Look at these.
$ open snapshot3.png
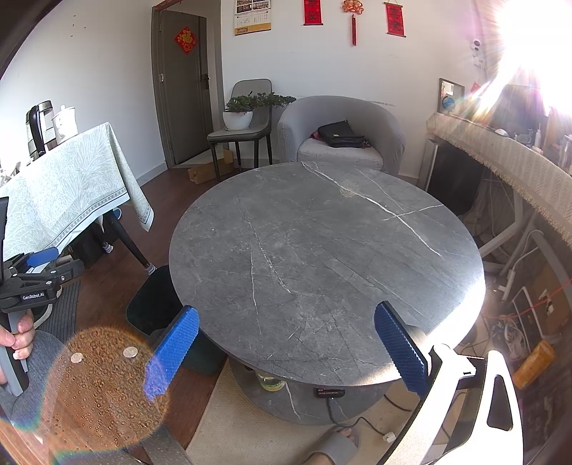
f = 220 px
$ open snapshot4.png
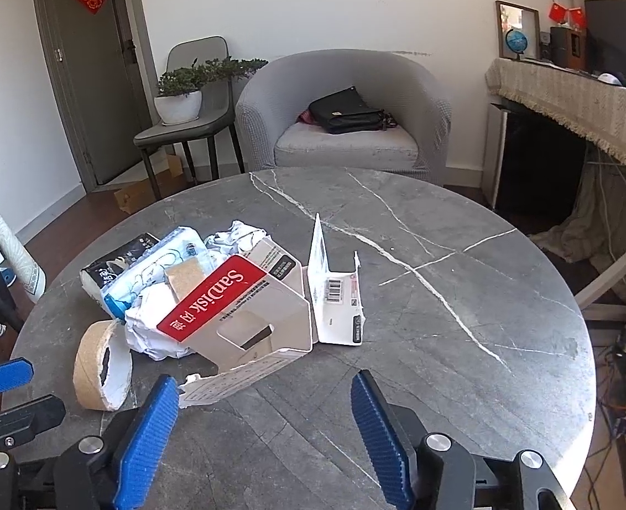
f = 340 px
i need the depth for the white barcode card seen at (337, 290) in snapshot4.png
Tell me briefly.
24.2 cm from the camera.
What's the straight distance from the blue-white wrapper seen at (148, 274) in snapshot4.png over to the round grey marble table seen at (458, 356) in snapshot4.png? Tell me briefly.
Roughly 19.5 cm.
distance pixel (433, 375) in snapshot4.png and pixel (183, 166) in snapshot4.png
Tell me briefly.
Somewhere around 188.9 cm.
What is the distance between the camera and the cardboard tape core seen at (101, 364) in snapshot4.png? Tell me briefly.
Depth: 15.0 cm.
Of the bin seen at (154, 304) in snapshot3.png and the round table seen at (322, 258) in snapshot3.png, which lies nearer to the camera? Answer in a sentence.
The round table is nearer the lens.
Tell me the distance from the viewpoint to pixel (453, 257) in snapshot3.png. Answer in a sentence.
That's 23.6 cm.
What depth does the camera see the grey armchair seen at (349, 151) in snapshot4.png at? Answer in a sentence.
I'd estimate 105.2 cm.
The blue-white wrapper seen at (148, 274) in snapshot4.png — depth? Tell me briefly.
Maybe 18.8 cm.
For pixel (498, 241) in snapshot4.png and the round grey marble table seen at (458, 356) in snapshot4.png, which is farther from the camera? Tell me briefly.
Pixel (498, 241) in snapshot4.png, by depth.
